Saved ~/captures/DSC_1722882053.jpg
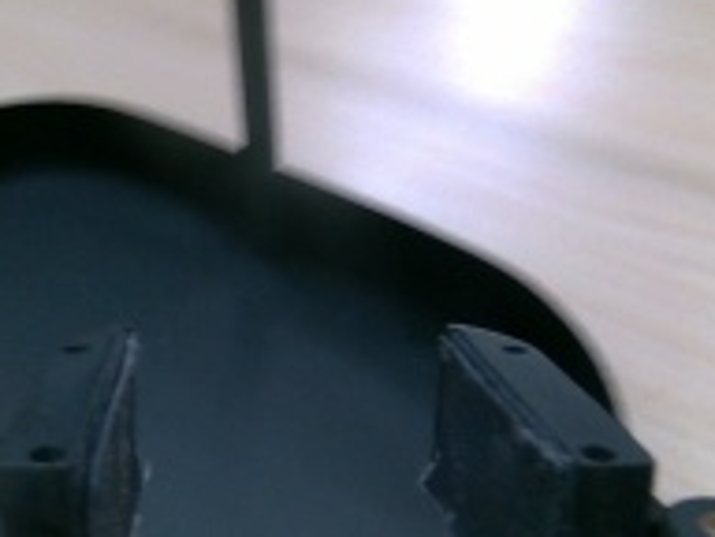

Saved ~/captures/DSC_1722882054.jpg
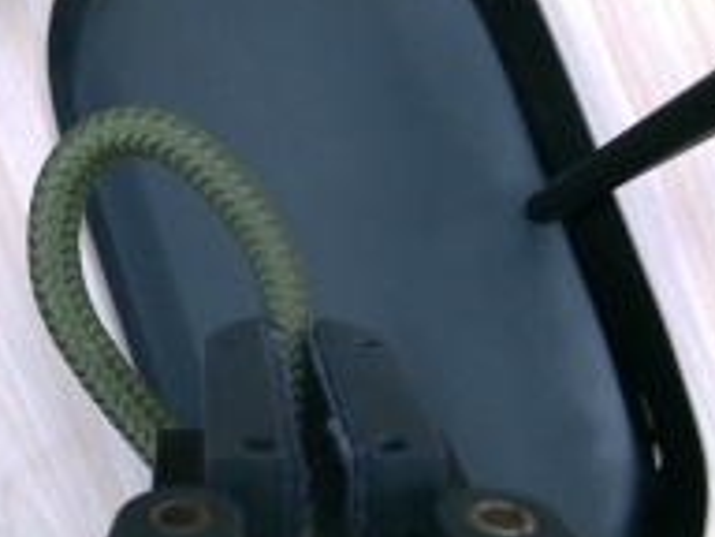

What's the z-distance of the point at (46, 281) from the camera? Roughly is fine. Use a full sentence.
Measured from the camera, the point at (46, 281) is 10 centimetres away.
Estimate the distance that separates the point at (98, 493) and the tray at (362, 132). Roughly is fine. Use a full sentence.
In the real scene, the point at (98, 493) and the tray at (362, 132) are separated by 15 centimetres, point to point.
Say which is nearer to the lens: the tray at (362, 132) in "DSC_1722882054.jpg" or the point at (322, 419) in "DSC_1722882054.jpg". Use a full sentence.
Between the tray at (362, 132) in "DSC_1722882054.jpg" and the point at (322, 419) in "DSC_1722882054.jpg", the one more in the foreground is the point at (322, 419) in "DSC_1722882054.jpg".
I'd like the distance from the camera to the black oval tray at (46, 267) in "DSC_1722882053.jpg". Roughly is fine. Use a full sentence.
The black oval tray at (46, 267) in "DSC_1722882053.jpg" appears at a camera distance of 29 centimetres.
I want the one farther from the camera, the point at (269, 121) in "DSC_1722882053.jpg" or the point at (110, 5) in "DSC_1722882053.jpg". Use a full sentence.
Out of the point at (269, 121) in "DSC_1722882053.jpg" and the point at (110, 5) in "DSC_1722882053.jpg", the one further from the camera is the point at (110, 5) in "DSC_1722882053.jpg".
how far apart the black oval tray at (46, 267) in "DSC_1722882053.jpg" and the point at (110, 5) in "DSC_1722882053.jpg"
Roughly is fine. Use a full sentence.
The vector from the black oval tray at (46, 267) in "DSC_1722882053.jpg" to the point at (110, 5) in "DSC_1722882053.jpg" has a length of 26 centimetres.
